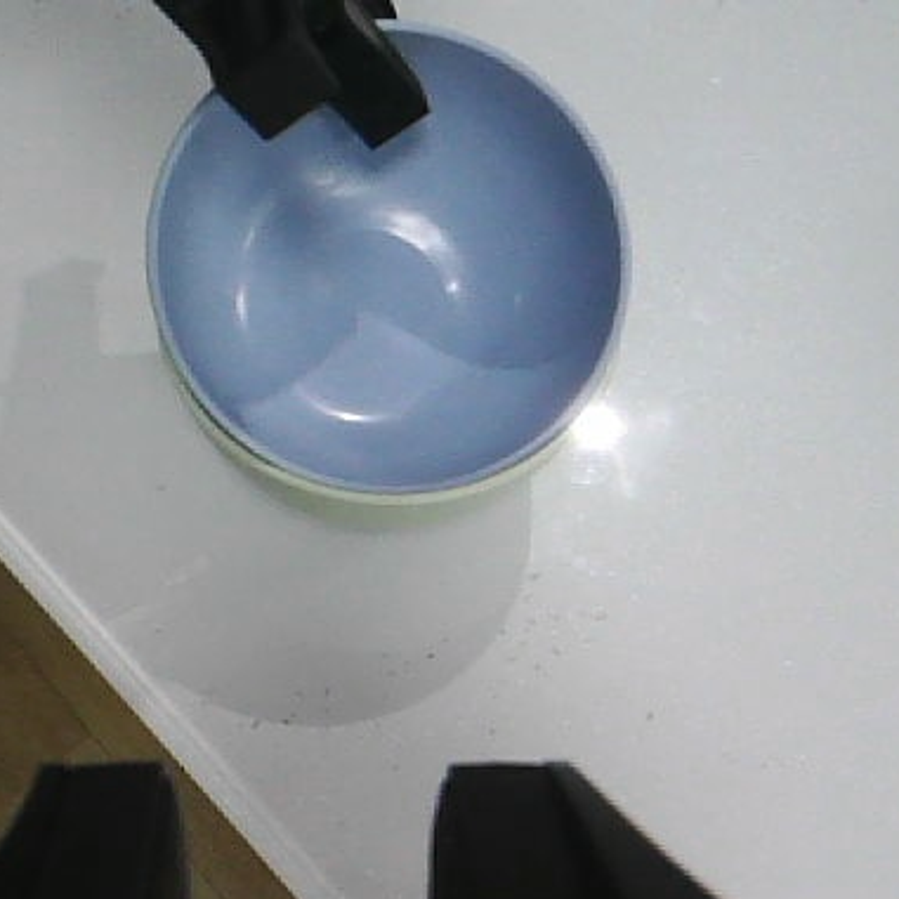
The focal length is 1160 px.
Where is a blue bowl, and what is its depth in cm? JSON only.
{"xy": [390, 317], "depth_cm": 37.9}
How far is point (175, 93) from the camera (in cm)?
45.0
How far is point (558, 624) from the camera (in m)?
0.359
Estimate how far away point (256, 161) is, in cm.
35.3
